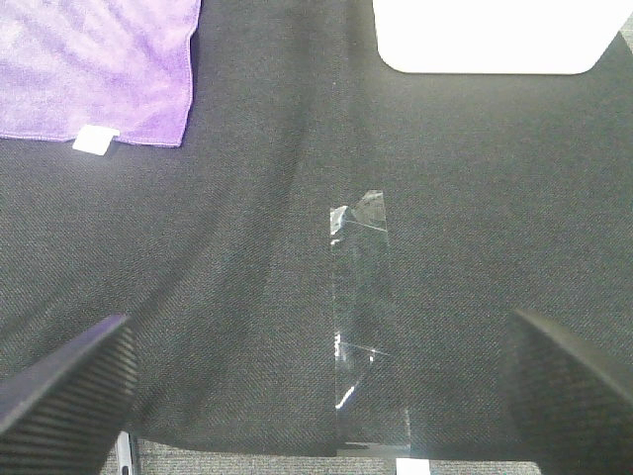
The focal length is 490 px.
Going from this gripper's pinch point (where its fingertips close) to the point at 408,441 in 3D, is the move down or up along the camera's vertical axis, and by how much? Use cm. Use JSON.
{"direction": "down", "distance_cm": 9.7}

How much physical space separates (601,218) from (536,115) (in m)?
0.104

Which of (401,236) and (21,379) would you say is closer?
(21,379)

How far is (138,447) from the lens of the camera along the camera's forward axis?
0.963ft

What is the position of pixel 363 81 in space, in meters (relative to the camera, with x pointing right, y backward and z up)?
(0.042, -0.442, 0.124)

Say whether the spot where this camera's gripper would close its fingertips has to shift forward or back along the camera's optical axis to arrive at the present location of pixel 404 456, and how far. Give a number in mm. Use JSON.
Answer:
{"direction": "forward", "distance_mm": 163}

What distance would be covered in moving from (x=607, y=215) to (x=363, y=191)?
7.14 inches

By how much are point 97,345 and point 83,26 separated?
491mm

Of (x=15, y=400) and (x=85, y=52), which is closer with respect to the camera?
(x=15, y=400)

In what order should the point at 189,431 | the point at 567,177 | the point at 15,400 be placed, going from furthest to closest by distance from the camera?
1. the point at 567,177
2. the point at 189,431
3. the point at 15,400

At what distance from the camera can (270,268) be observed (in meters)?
0.347

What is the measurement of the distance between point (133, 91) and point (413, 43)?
0.254m

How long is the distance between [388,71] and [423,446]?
310 mm

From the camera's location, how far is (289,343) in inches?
12.57

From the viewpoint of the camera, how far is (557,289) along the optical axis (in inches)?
13.36

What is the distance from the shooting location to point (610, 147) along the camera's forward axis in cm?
40.4

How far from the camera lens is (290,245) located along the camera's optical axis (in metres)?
0.357

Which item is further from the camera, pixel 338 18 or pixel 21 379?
pixel 338 18

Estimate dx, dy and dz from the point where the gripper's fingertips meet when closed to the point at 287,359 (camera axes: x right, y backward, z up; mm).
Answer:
(-19, -194, -57)

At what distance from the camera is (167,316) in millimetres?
329

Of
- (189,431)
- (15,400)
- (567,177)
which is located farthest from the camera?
(567,177)

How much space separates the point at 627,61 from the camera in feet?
1.497

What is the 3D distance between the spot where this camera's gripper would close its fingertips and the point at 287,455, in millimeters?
196

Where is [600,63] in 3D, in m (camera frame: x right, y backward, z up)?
(0.258, -0.454, 0.142)

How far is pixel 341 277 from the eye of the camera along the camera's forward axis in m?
0.343

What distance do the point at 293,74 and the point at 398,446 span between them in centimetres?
31.5

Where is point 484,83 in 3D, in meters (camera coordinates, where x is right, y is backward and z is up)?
(0.148, -0.440, 0.121)
